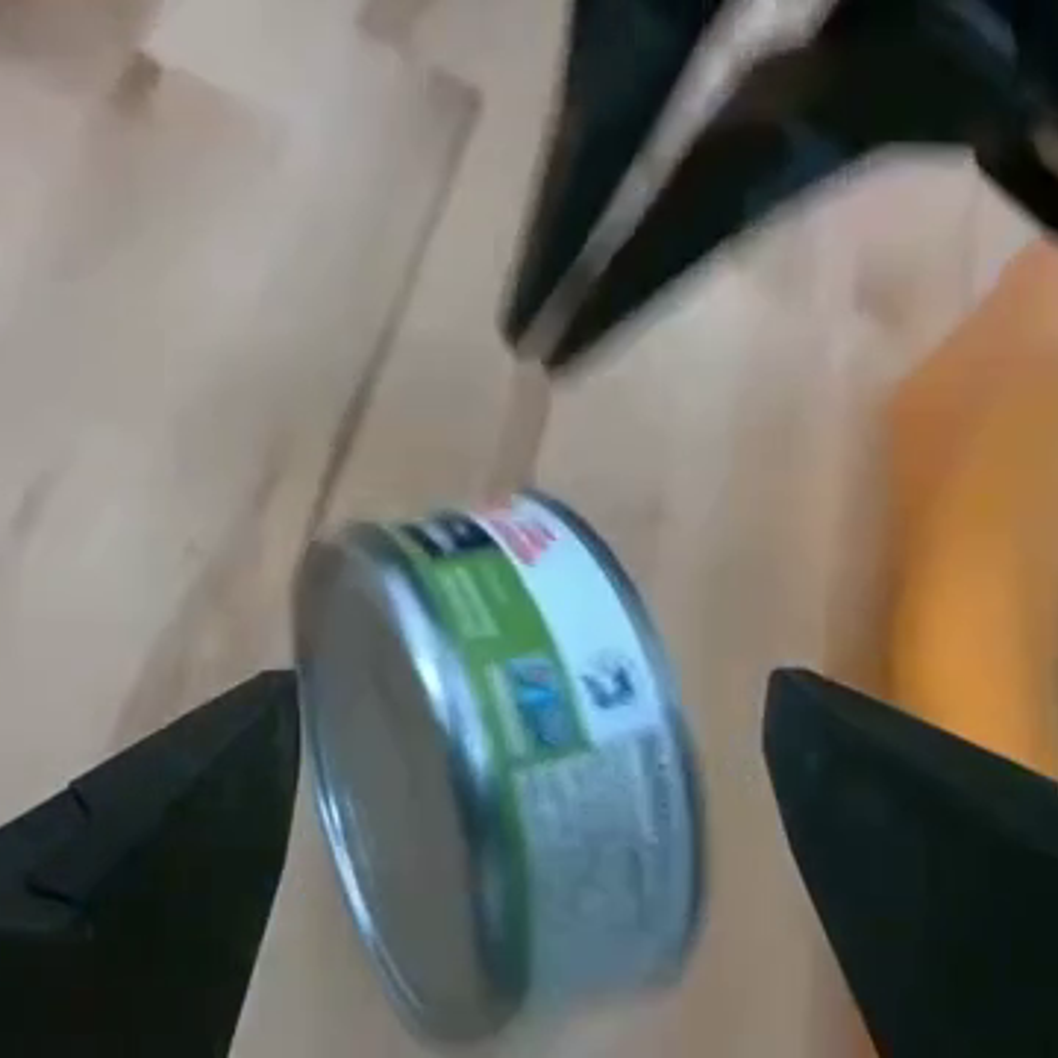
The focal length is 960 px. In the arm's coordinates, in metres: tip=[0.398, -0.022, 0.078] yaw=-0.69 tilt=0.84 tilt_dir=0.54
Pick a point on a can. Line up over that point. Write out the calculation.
Can: at (492, 765)
Spot straight below the gripper: (511, 722)
Offset right in the picture ≈ -0.002 m
Offset up in the picture ≈ -0.005 m
Picture right, in the arm's axes = (cos(yaw), sin(yaw)) = (cos(-0.69), sin(-0.69)) = (0.771, -0.637)
Picture up, in the arm's axes = (-sin(yaw), cos(yaw)) = (0.637, 0.771)
Move = offset right * picture right + offset up * picture up = -0.002 * (0.771, -0.637) + (-0.005) * (0.637, 0.771) = (-0.005, -0.003) m
New position = tip + move = (0.398, -0.022) + (-0.005, -0.003) = (0.393, -0.025) m
Length of the move = sqrt((-0.005)^2 + (-0.003)^2) = 0.006 m
Lined up before the move (within 0.02 m)? 0.006 < 0.02, so yes
